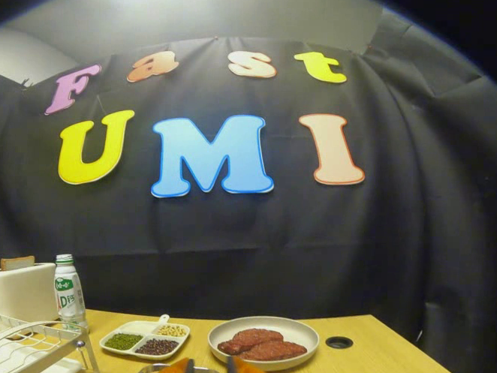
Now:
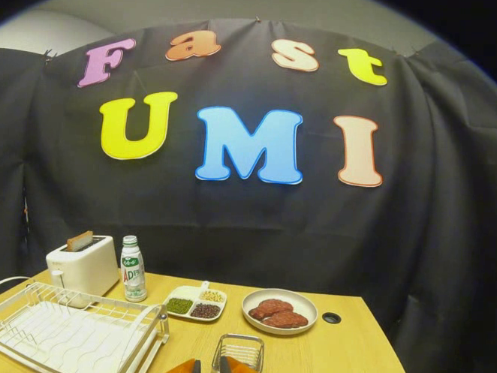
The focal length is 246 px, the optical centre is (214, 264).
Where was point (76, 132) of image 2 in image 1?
[37, 159]
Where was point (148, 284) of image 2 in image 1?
[92, 319]
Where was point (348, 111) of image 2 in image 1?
[313, 110]
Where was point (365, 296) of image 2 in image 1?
[377, 313]
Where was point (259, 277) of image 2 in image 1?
[238, 308]
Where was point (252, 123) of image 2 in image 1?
[211, 131]
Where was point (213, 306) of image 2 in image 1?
[170, 342]
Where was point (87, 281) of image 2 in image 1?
[14, 304]
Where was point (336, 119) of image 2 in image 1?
[301, 119]
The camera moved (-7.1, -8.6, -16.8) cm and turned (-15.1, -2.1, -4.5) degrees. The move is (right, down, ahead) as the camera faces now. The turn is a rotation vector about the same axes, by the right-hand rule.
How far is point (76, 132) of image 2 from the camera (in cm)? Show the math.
In image 1: (37, 159)
Lens distortion: too large to triangulate
Depth ≈ 73.6 cm
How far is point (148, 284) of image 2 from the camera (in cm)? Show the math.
In image 1: (92, 319)
Lens distortion: too large to triangulate
Depth ≈ 75.9 cm
